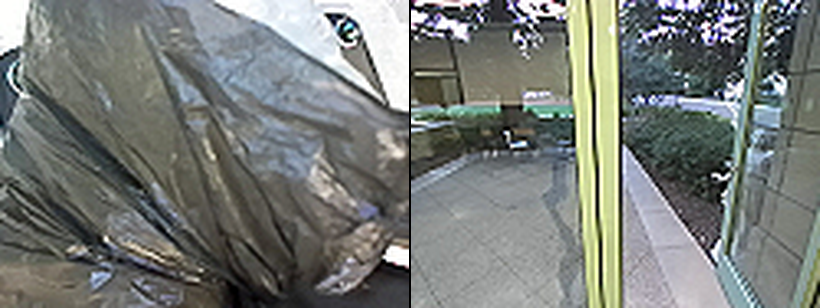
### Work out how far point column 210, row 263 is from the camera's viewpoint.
0.139 metres

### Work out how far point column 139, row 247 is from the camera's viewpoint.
0.138 metres

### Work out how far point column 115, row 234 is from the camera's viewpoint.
0.138 metres

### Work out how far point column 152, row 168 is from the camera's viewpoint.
0.140 metres

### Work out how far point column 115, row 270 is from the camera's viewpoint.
0.148 metres

